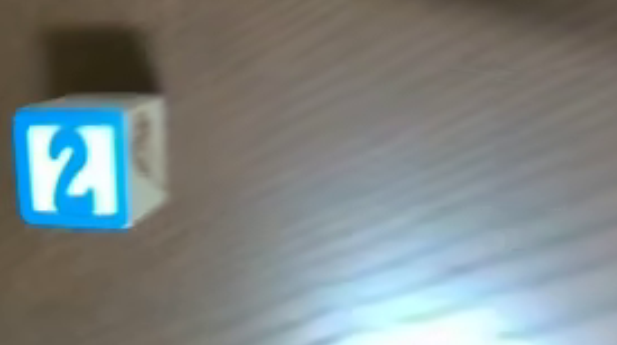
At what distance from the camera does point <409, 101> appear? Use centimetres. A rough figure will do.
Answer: 19 cm
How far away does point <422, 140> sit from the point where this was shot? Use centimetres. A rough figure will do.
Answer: 19 cm
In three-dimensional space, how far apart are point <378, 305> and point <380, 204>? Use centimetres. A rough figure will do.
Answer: 3 cm
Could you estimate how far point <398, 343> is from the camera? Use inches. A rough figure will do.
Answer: 8 in
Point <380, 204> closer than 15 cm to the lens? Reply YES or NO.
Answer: NO
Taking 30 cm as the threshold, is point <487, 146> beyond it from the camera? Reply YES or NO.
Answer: NO
